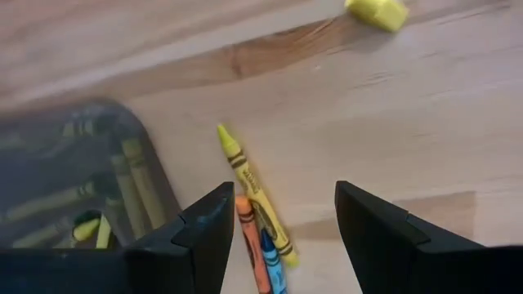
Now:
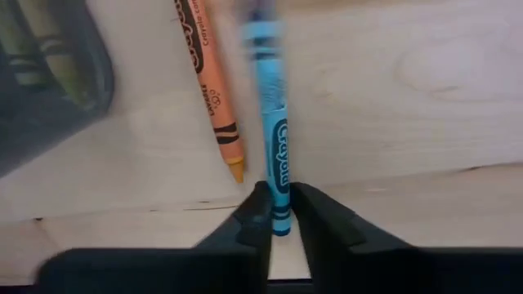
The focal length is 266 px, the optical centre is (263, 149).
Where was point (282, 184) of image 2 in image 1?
moved
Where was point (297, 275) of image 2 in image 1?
out of view
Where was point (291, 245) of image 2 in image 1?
out of view
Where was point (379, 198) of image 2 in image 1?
out of view
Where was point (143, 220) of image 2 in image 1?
out of view
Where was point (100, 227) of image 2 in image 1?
out of view
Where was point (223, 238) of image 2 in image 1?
on the gripper
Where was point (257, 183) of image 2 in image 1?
on the gripper
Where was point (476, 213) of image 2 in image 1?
out of view
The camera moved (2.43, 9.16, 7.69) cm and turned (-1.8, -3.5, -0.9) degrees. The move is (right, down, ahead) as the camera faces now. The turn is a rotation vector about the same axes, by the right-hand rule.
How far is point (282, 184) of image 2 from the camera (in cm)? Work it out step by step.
Match in image 1: it moved, so can't triangulate
Depth by eye: about 9.5 cm
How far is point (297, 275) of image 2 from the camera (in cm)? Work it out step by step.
Match in image 1: out of view, so can't triangulate
Depth by eye: about 12.3 cm
